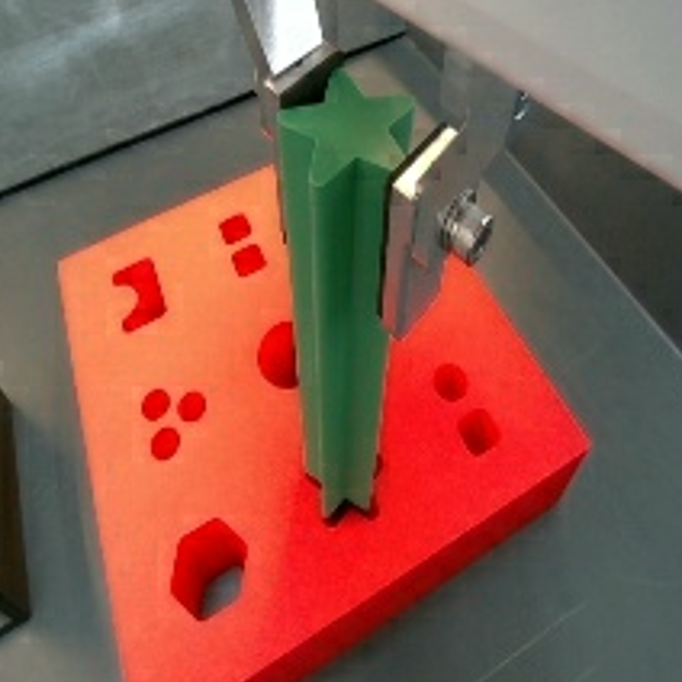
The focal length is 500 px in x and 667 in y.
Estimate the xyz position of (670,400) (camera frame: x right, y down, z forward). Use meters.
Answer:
(0.207, 0.028, 0.317)

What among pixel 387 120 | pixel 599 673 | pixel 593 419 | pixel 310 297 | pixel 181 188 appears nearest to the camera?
pixel 387 120

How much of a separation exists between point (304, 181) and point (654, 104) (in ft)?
0.262

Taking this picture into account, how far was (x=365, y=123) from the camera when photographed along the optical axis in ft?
0.405

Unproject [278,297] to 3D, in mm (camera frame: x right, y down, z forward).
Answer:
(-37, -19, 297)

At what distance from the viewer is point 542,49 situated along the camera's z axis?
0.229ft

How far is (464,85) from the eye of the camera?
0.098 m

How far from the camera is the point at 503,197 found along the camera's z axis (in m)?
0.405

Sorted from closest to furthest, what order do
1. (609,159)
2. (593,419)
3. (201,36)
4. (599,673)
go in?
(599,673) → (593,419) → (609,159) → (201,36)

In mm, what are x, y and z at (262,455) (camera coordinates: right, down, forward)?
(-40, 43, 250)

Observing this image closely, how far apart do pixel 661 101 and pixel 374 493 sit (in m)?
0.193

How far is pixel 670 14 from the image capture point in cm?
6.0

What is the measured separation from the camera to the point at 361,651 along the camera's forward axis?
0.825ft

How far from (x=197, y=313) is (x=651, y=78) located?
261mm

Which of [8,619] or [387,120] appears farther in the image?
[8,619]

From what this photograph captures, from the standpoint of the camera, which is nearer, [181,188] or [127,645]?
[127,645]

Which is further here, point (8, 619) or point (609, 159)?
point (609, 159)

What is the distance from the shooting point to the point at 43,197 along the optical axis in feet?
1.360

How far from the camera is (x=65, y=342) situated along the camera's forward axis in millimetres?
344

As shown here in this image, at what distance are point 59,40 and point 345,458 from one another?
15.67 inches

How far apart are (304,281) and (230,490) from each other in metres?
0.122

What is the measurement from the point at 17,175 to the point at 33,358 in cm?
15.0

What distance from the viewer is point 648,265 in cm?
34.0
